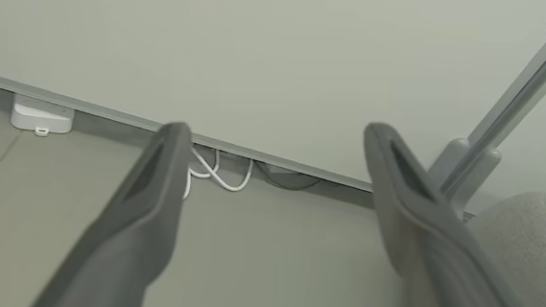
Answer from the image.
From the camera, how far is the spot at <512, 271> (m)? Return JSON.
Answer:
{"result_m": 0.572}
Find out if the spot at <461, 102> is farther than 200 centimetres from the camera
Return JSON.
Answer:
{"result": false}
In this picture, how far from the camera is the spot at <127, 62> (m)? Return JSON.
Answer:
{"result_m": 0.730}
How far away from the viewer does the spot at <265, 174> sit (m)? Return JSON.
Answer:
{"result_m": 0.942}
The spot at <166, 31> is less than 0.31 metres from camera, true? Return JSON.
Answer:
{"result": false}
